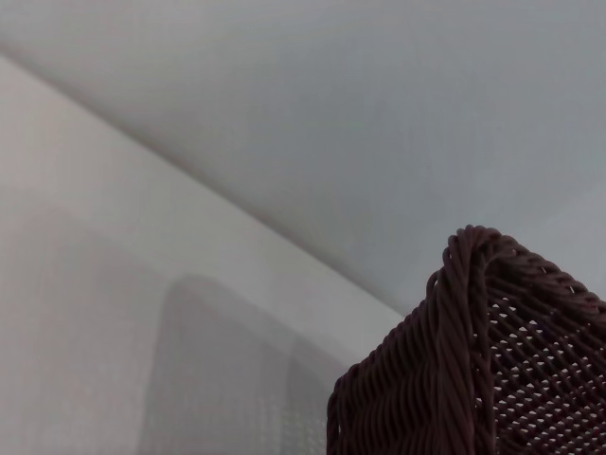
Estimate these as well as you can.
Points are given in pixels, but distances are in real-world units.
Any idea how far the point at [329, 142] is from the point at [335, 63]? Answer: ~6.2 centimetres
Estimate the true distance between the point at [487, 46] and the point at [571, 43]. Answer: ~5.5 centimetres
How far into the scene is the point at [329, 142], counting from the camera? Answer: ~40.2 centimetres
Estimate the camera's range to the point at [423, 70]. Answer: ~36.8 centimetres
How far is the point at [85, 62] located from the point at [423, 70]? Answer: ~20.6 centimetres
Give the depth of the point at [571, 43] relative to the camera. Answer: ~36.6 centimetres
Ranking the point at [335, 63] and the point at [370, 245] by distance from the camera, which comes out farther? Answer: the point at [370, 245]
